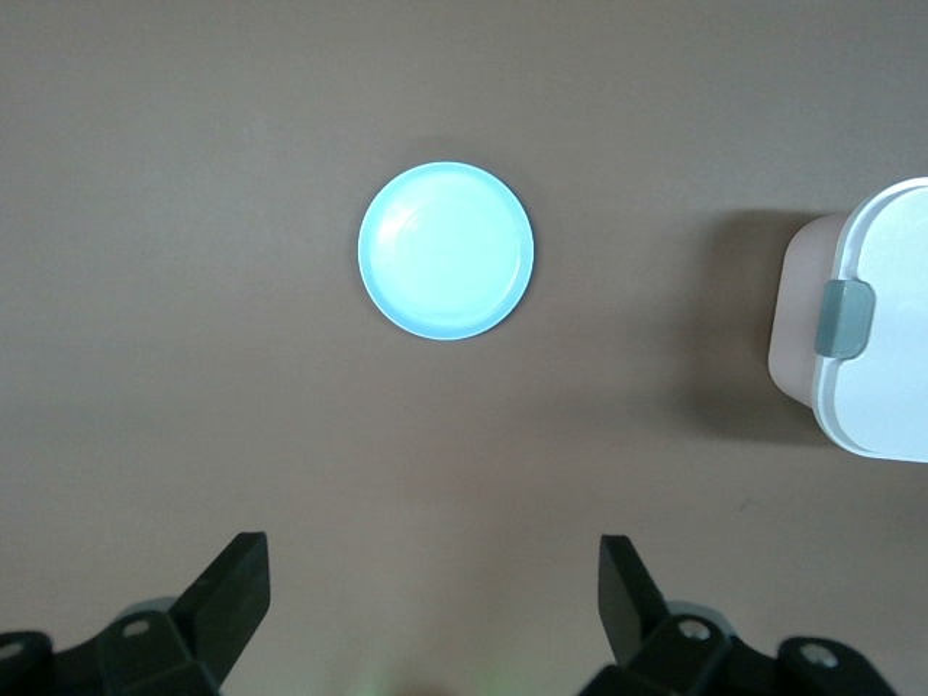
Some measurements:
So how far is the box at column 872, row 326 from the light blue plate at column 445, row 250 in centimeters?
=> 39.8 cm
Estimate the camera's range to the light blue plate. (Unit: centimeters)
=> 60.6 cm
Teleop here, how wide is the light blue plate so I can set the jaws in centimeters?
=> 18.7 cm
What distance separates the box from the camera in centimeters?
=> 46.4 cm
